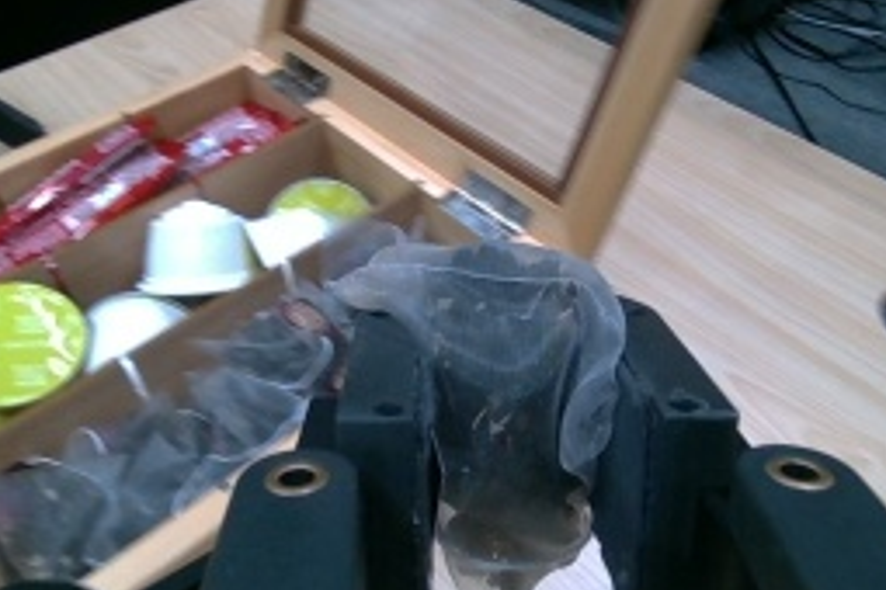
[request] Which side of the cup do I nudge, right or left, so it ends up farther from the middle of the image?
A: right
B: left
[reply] A
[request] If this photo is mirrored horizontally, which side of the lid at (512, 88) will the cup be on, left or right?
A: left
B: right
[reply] B
